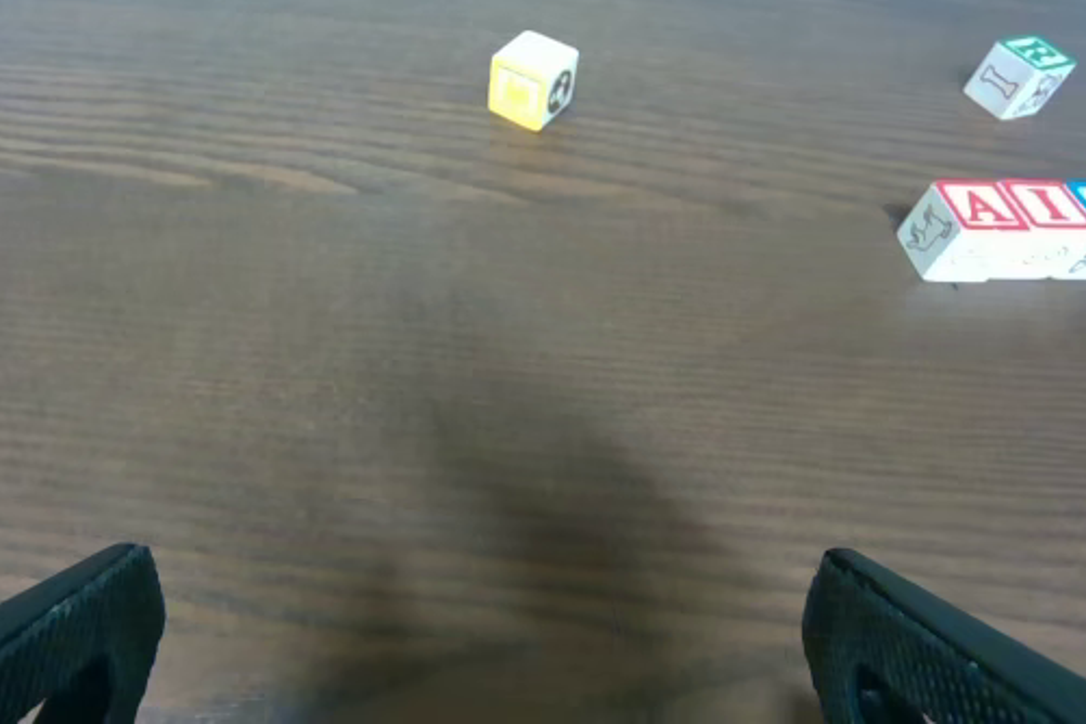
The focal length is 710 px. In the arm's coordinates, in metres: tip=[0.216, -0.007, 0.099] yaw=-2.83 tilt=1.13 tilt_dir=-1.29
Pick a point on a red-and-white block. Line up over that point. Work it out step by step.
Red-and-white block: at (989, 228)
Spot straight below the gripper: below the picture
Offset right in the picture: about 0.209 m
Offset up in the picture: about 0.173 m
Picture right, in the arm's axes = (cos(yaw), sin(yaw)) = (cos(-2.83), sin(-2.83)) = (-0.952, -0.307)
Picture up, in the arm's axes = (-sin(yaw), cos(yaw)) = (0.307, -0.952)
Move = offset right * picture right + offset up * picture up = 0.209 * (-0.952, -0.307) + 0.173 * (0.307, -0.952) = (-0.146, -0.229) m
New position = tip + move = (0.216, -0.007) + (-0.146, -0.229) = (0.070, -0.236) m
Length of the move = sqrt((-0.146)^2 + (-0.229)^2) = 0.272 m
Lined up before moving (within 0.02 m)? 0.272 >= 0.02, so no
